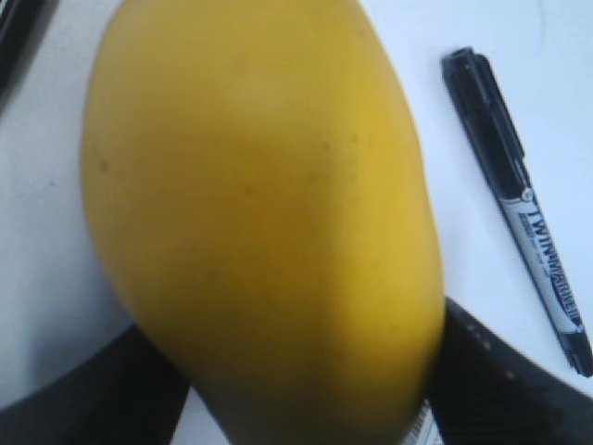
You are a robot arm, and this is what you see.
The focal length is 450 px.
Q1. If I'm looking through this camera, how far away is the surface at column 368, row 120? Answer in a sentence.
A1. In this image, the depth of the surface at column 368, row 120 is roughly 6.9 centimetres.

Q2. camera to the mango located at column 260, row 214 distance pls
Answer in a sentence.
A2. The mango located at column 260, row 214 has a depth from the camera of 6.7 centimetres.

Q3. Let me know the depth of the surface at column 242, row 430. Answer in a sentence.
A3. From the lens, the surface at column 242, row 430 is about 9.0 centimetres away.

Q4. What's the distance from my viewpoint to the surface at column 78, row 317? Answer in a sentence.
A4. Seen from the camera, the surface at column 78, row 317 lies at a depth of 10.8 centimetres.

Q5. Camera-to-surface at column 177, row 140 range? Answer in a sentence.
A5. From where the picture was taken, the surface at column 177, row 140 is about 6.7 centimetres away.

